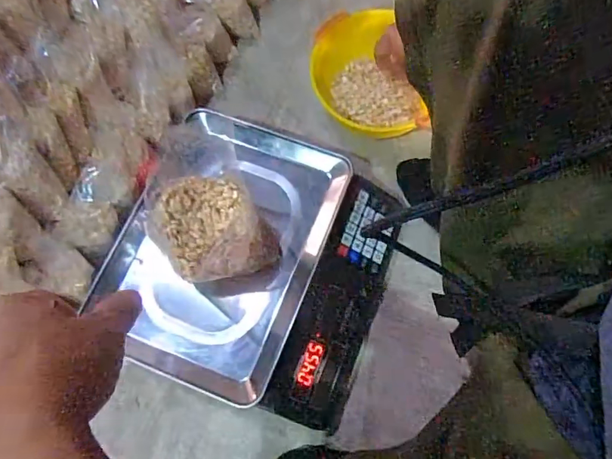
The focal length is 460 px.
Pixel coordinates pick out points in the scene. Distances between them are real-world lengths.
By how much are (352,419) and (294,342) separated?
0.133m

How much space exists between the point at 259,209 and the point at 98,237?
0.724 feet

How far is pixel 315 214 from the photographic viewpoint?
587 mm

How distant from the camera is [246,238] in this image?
0.512m

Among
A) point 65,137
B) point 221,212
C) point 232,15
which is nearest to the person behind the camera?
point 221,212

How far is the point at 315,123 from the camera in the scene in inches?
29.18

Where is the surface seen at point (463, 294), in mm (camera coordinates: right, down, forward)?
(135, 56, 397)

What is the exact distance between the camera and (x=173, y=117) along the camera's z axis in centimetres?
70.0

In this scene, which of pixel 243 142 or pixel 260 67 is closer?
pixel 243 142

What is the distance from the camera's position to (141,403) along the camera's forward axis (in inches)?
23.47

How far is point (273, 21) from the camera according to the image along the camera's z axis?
2.713 feet

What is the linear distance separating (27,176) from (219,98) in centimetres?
30.7

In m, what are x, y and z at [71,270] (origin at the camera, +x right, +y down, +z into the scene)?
(-0.298, 0.053, 0.587)

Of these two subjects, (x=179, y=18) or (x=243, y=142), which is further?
(x=179, y=18)

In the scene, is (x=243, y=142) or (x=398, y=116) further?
(x=398, y=116)

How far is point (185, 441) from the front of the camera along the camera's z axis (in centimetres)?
59.6

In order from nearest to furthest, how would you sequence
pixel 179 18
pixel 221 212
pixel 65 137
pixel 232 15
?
1. pixel 221 212
2. pixel 65 137
3. pixel 179 18
4. pixel 232 15

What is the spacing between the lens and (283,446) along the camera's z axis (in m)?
0.596

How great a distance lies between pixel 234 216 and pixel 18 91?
0.311m

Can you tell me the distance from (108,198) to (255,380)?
32.5cm

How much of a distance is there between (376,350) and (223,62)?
20.43 inches

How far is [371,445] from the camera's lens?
57.7cm

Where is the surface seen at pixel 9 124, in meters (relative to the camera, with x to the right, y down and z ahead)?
(-0.356, -0.126, 0.554)
